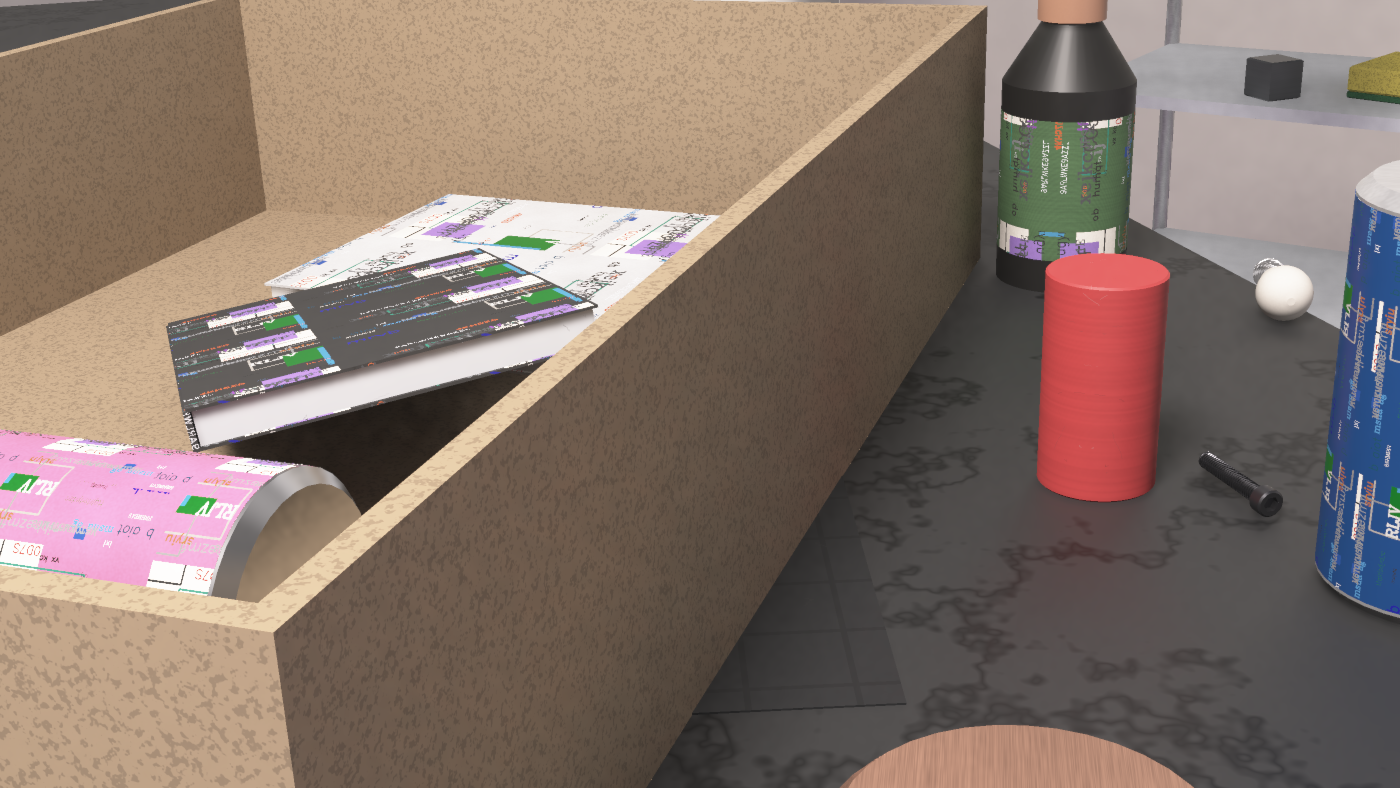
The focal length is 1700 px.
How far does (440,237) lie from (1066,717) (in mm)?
425

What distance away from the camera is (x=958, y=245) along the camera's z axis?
761 millimetres

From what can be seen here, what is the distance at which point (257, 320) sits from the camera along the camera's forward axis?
636mm

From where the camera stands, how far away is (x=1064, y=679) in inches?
18.05

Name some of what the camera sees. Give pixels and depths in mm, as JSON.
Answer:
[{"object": "book", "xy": [365, 343], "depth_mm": 546}, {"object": "bottle", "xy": [1064, 144], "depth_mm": 740}]

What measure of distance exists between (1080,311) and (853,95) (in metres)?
0.29

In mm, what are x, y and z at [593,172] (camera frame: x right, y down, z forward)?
(-54, -112, 863)

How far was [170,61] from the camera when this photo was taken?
0.84m

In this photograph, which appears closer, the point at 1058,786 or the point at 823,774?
the point at 1058,786

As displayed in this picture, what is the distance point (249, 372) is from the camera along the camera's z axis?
1.761ft

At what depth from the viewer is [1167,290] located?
544 millimetres

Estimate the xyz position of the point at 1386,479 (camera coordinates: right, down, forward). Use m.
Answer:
(0.188, 0.023, 0.466)

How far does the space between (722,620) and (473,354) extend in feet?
0.40

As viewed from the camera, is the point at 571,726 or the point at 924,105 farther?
the point at 924,105

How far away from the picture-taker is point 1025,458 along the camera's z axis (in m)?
0.60

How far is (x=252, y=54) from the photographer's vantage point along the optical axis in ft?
2.96

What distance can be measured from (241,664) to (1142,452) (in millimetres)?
371

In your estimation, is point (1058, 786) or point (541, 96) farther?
point (541, 96)
